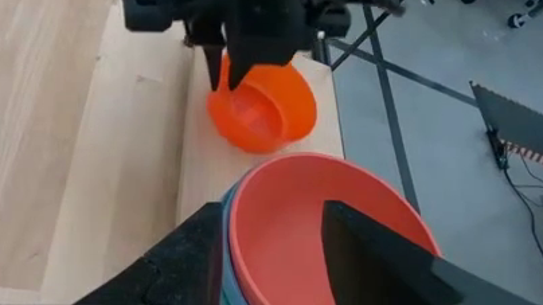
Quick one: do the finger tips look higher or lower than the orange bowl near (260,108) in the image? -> The finger tips are lower in the image.
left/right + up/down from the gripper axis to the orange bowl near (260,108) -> It's 2.3 centimeters to the right and 7.7 centimeters down in the gripper's frame.
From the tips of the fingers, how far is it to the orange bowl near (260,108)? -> Estimated at 38.3 centimeters.
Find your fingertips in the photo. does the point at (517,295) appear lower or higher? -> The point at (517,295) is lower in the photo.
